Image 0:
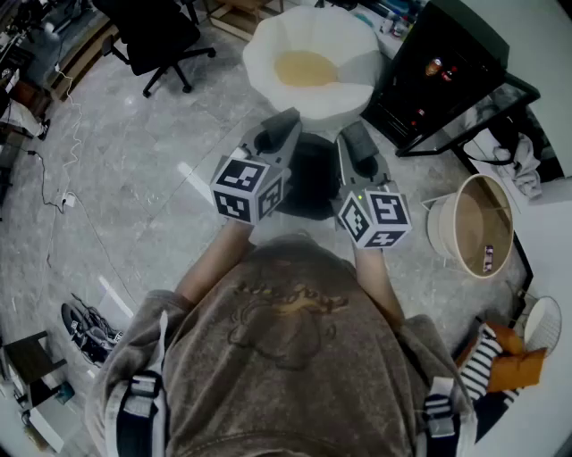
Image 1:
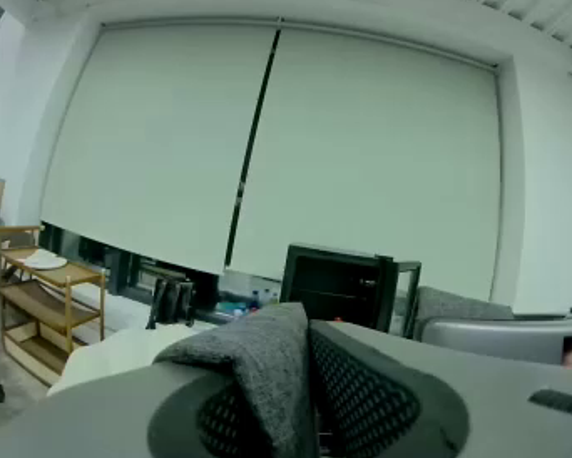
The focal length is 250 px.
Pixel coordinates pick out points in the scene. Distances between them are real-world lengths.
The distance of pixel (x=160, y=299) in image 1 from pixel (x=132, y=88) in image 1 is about 1.52 m.
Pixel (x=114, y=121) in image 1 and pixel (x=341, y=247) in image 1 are 1.84 m apart.
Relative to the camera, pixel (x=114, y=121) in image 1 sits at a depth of 1.58 m.
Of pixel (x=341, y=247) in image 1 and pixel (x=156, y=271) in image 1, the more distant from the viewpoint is pixel (x=156, y=271) in image 1.
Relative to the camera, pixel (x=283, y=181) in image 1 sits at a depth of 1.48 m.
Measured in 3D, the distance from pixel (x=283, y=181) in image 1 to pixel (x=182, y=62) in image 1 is 1.18 m.
